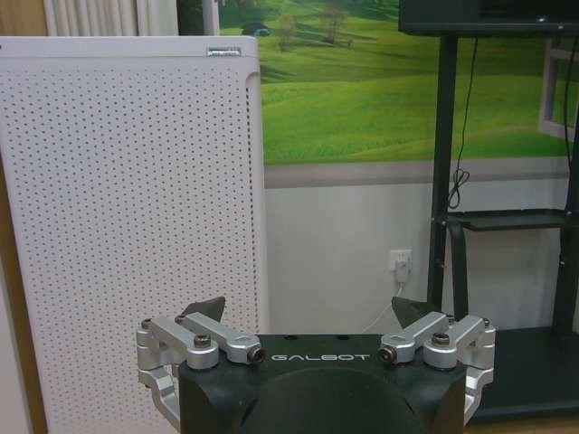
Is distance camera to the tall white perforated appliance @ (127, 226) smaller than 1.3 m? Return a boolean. True
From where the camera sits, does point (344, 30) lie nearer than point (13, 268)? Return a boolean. False
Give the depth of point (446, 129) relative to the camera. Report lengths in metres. 1.17 m.
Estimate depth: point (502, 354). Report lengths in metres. 1.27 m.
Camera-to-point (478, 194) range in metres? 1.37 m.
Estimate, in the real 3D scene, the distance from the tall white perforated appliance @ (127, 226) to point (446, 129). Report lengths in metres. 1.01 m.
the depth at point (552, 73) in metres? 1.30 m.
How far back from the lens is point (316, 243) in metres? 1.37 m.
